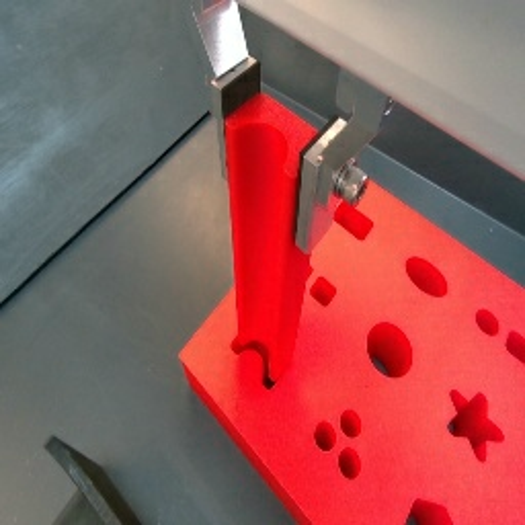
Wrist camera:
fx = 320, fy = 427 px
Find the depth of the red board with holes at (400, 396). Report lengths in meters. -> 0.231
